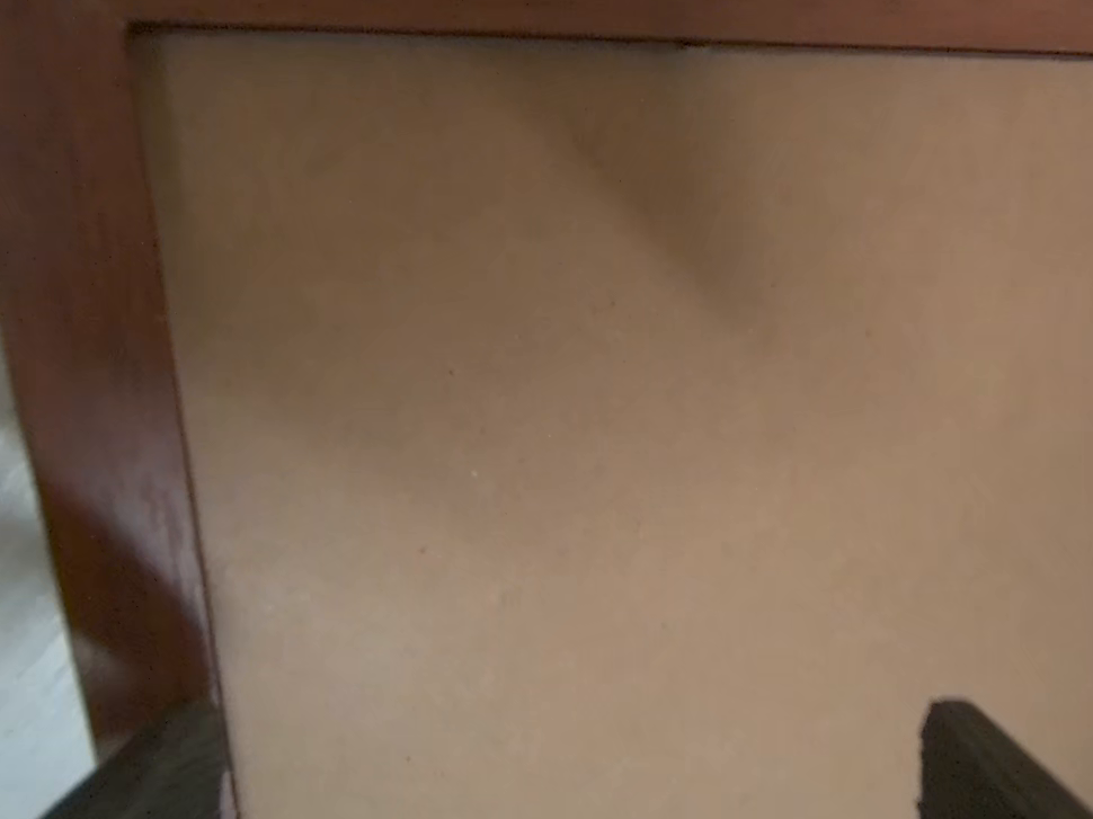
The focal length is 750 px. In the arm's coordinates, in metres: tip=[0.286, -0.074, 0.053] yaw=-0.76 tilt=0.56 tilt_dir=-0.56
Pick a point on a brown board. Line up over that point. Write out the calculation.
Brown board: at (746, 401)
Where the gripper would land: (454, 582)
Gap right in the picture ≈ 0.058 m
Gap up in the picture ≈ 0.018 m
Picture right, in the arm's axes = (cos(yaw), sin(yaw)) = (cos(-0.76), sin(-0.76)) = (0.725, -0.689)
Picture up, in the arm's axes = (-sin(yaw), cos(yaw)) = (0.689, 0.725)
Move = gap right × picture right + gap up × picture up = 0.058 × (0.725, -0.689) + 0.018 × (0.689, 0.725) = (0.054, -0.027) m
Target = tip + move = (0.286, -0.074) + (0.054, -0.027) = (0.340, -0.101) m
Distance to move = √(0.054² + (-0.027)²) = 0.060 m
Already lined up (within 0.02 m)? 0.060 ≥ 0.02, so no
